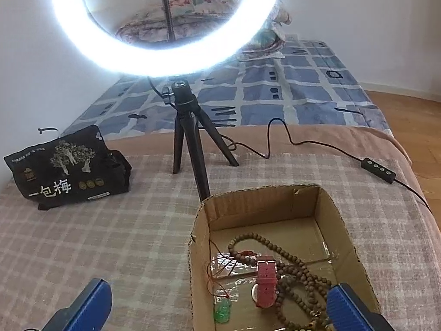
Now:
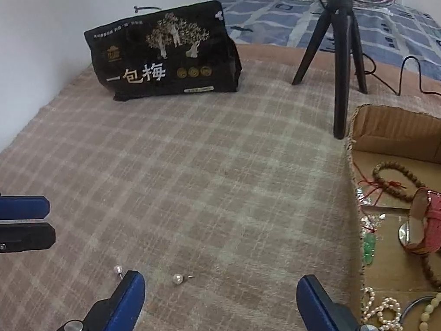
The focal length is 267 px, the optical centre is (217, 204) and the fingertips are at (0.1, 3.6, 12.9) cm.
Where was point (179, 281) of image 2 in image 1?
out of view
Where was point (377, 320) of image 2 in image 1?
out of view
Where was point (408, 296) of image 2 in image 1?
out of view
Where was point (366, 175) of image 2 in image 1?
[223, 251]
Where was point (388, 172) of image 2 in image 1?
[243, 243]
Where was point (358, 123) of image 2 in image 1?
[210, 211]
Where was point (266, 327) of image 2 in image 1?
out of view
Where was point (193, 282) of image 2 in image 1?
out of view
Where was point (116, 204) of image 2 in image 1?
[52, 302]
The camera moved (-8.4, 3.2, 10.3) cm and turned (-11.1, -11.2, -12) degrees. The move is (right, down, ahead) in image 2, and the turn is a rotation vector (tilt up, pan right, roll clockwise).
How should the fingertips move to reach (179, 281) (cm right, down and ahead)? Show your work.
In image 1: out of view, so can't triangulate
Estimated depth ≈ 21.9 cm
Right of the camera ≈ -3.2 cm
Down from the camera ≈ 6.6 cm
From the fingertips = (right, down, depth) − fingertips = (-3.2, 6.6, 21.9) − (0.1, 3.6, 12.9) = (-3.3, 3.0, 9.0) cm
If I closed now, would that point be between the fingertips? no
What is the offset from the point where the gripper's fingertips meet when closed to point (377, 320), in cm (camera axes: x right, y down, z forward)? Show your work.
In image 1: out of view, so can't triangulate
Estimated depth ≈ 16.6 cm
Right of the camera ≈ 12.5 cm
Down from the camera ≈ 9.1 cm
From the fingertips = (right, down, depth) − fingertips = (12.5, 9.1, 16.6) − (0.1, 3.6, 12.9) = (12.4, 5.5, 3.7) cm
If I closed now, would that point be between the fingertips? no
